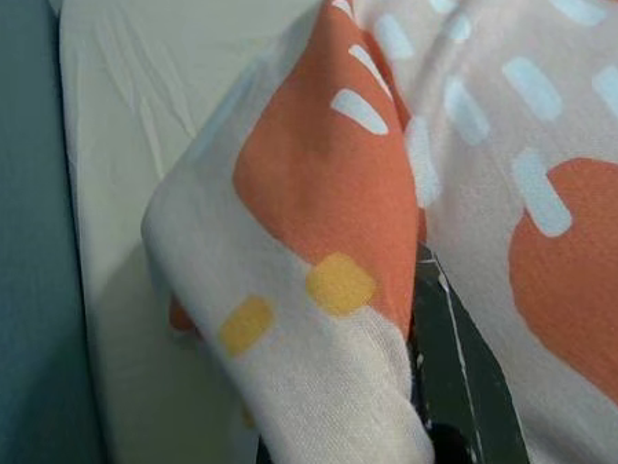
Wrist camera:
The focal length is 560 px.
[request] What's the difference between how far the point at [423, 212] is and how far the point at [321, 317] is from the camera? (Unit: m) No need to be exact. Tell me briefly.
[reply] It's 0.03 m farther away.
[request] Tell me the distance from the viewpoint to the point at [465, 157]. (Unit: m) No need to be exact. Tell me briefly.
[reply] The point at [465, 157] sits about 0.11 m away.
[request] Not the pixel distance, the real one: how far is the point at [321, 317] from the point at [423, 212]? (Unit: m) No need to be exact. Tell me briefly.
[reply] That's roughly 0.04 m.
[request] I'd like the distance from the camera to the point at [278, 197]. (Unit: m) No need to be exact. Tell me briefly.
[reply] That's 0.09 m.
[request] What is the direct line distance between the point at [465, 157] and the point at [463, 397]? (Unit: m) No need to be exact. Tell me briefly.
[reply] It's about 0.05 m.
[request] From the point at [320, 340], how far is the point at [244, 119]? (Unit: m) No need to be exact. Tell me briefly.
[reply] Close to 0.06 m.
[request] The point at [320, 340] and the point at [244, 119]: how much farther off is the second one? (Unit: m) No need to be exact. Tell me briefly.
[reply] Roughly 0.04 m farther from the camera.
